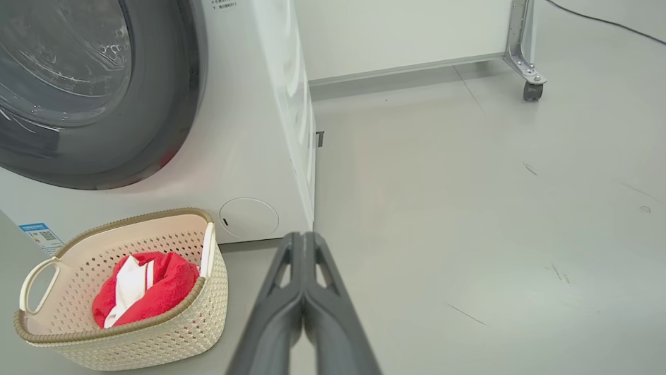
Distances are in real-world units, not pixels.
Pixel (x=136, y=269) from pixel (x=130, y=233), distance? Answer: approx. 7.9 cm
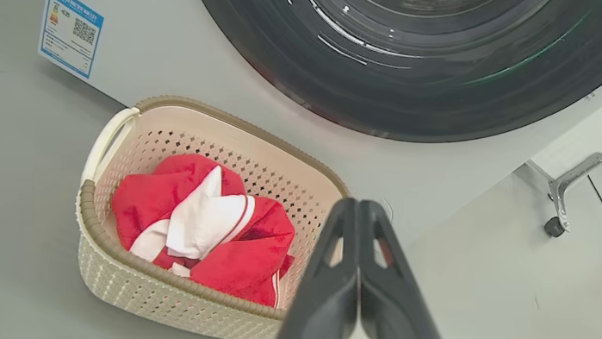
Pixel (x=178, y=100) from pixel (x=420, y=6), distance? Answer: approx. 28.0 cm
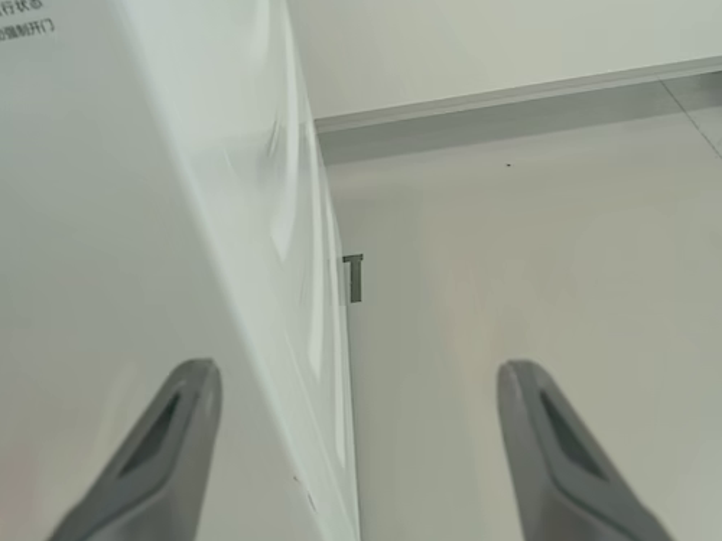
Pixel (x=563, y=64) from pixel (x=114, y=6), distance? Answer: approx. 75.0 cm
